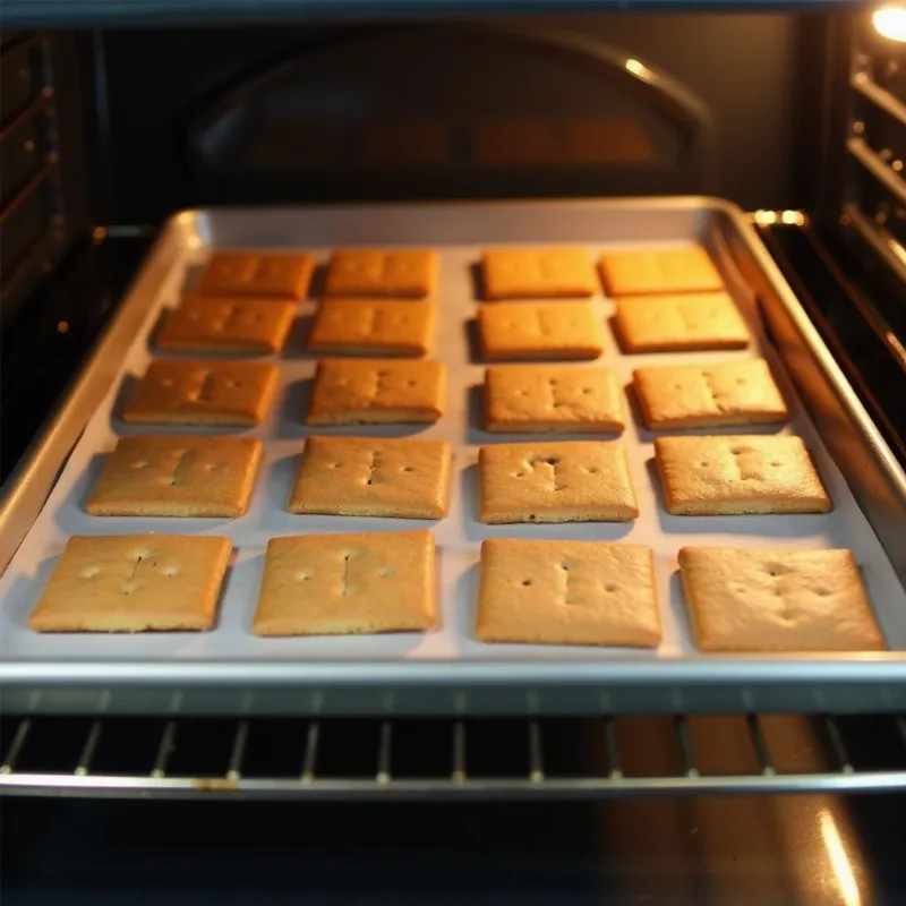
Input: What's the range from the camera to the square cracker at (x=776, y=599)?
[A] 0.290 m
[B] 0.618 m
Output: [B]
Input: Estimate how far from the lens pixel (x=194, y=327) is.
[A] 1.747 m
[B] 0.802 m
Output: [B]
Input: Please compute the straight-line distance between pixel (x=786, y=393) and the square cracker at (x=776, y=599).
[A] 0.154 m
[B] 0.250 m
Output: [A]
Input: How far into the scene is pixel (x=781, y=157), counting from the camera?
[A] 0.405 m
[B] 0.591 m
[C] 0.863 m
Output: [C]
Input: depth of pixel (x=786, y=393)
[A] 0.452 m
[B] 0.749 m
[C] 0.272 m
[D] 1.242 m
Output: [B]
Input: how far away is pixel (x=727, y=219) from the camera in this shot
[A] 1.641 m
[B] 3.143 m
[C] 6.017 m
[D] 0.857 m
Output: [D]
